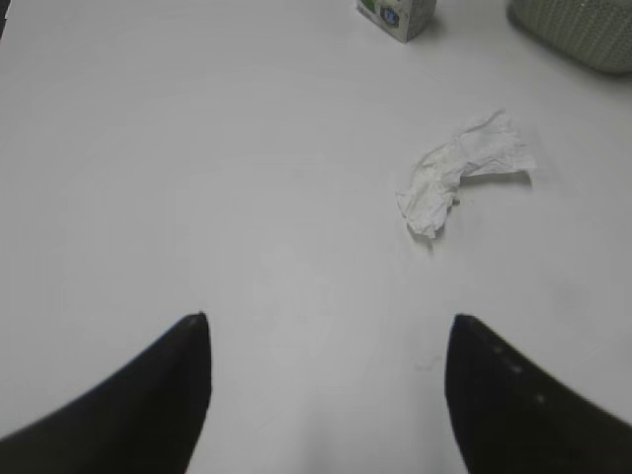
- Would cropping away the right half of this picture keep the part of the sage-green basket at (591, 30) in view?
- no
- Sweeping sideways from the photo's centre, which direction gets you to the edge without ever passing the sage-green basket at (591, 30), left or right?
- left
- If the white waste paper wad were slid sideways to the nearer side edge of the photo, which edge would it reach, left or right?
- right
